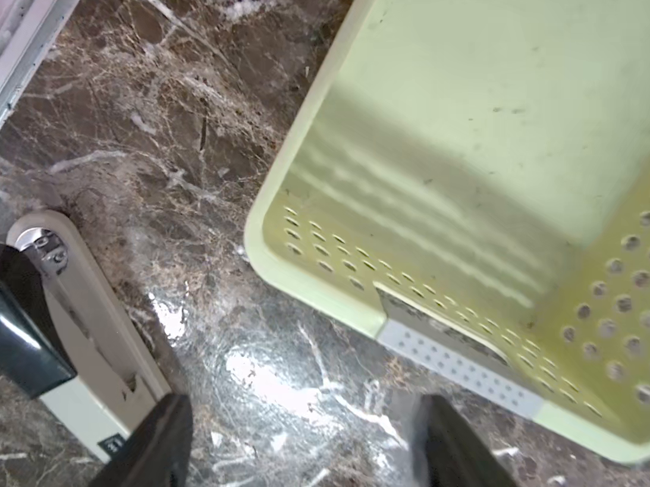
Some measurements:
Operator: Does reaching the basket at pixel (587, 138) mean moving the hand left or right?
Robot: From what I can see, right.
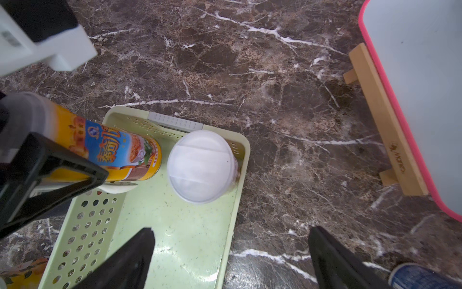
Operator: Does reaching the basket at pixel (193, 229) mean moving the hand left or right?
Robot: From what I can see, left.
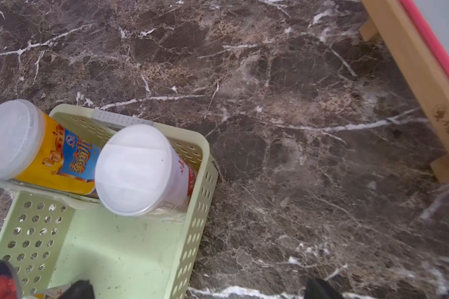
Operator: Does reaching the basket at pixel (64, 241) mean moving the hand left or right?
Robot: From what I can see, left.
